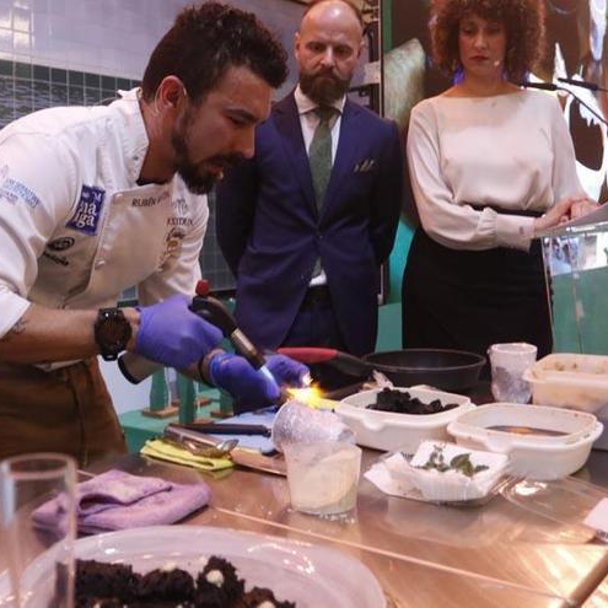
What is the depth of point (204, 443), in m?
1.367
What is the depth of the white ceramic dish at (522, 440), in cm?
127.1
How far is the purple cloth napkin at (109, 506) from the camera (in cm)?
108.0
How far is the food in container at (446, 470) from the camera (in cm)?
114.4
